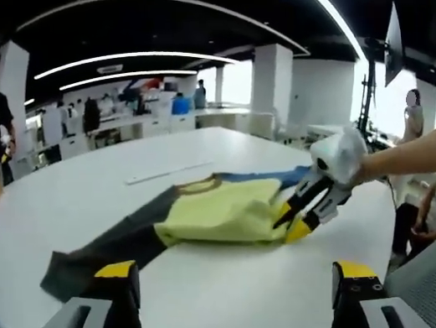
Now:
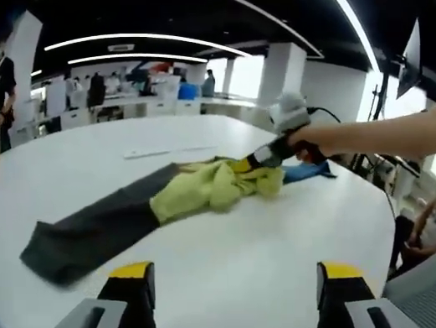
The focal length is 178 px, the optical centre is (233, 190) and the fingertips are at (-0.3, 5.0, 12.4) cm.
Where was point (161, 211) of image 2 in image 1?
[167, 236]
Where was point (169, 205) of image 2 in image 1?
[174, 228]
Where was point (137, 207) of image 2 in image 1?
[144, 233]
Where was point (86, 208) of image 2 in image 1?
[97, 238]
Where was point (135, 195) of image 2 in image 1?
[141, 222]
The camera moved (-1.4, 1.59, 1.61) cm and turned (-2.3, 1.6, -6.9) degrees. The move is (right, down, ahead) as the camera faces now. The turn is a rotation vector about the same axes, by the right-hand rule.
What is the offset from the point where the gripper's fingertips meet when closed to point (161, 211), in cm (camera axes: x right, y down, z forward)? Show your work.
Same point in image 1: (167, 236)
Lens distortion: small
Without the rotation = (167, 236) rotated by (2.3, -1.6, 6.9) degrees = (157, 220)
Parallax in y = 220 - 211 = 9 px, too small to triangulate
Depth: about 23.5 cm
Right of the camera: about -10.1 cm
Down from the camera: about 3.0 cm
Offset = (right, down, depth) - fingertips = (-10.1, 3.0, 23.5) - (-0.3, 5.0, 12.4) = (-9.8, -2.0, 11.1) cm
If I closed now, would that point be between the fingertips? no
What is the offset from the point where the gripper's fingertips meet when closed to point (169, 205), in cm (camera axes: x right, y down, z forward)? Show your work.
Same point in image 1: (174, 228)
Lens distortion: small
Without the rotation = (174, 228) rotated by (2.3, -1.6, 6.9) degrees = (165, 213)
Parallax in y = 213 - 205 = 8 px, too small to triangulate
Depth: about 24.2 cm
Right of the camera: about -9.2 cm
Down from the camera: about 2.1 cm
Offset = (right, down, depth) - fingertips = (-9.2, 2.1, 24.2) - (-0.3, 5.0, 12.4) = (-8.9, -2.9, 11.8) cm
If I closed now, would that point be between the fingertips? no
